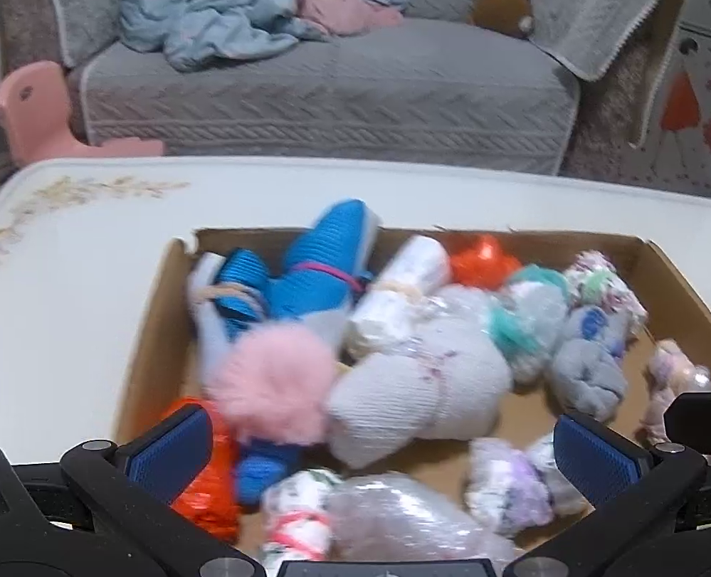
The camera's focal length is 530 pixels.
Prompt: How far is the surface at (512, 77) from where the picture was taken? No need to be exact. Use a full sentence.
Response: Seen from the camera, the surface at (512, 77) lies at a depth of 104 centimeters.

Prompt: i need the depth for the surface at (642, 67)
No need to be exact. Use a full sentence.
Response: The distance from the camera to the surface at (642, 67) is 102 centimeters.

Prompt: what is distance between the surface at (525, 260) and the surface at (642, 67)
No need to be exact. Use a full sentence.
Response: The estimated distance from the surface at (642, 67) to the surface at (525, 260) is 101 centimeters.

